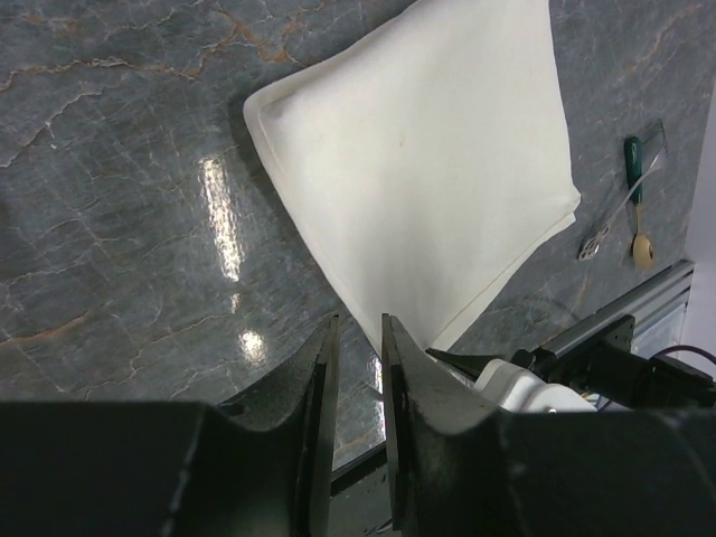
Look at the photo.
What's the depth of pixel (657,140) in this frame, in cm? Roughly is fine. Answer: approx. 52 cm
in the picture how much farther away pixel (210,78) is than pixel (679,435)
[cm] Roughly is fine. Answer: approx. 19 cm
Which is nearer in depth, pixel (45,305) or pixel (444,411)? Answer: pixel (444,411)
Check whether the distance from the camera to pixel (173,160) is below 9.8 cm. Return a boolean. Answer: false
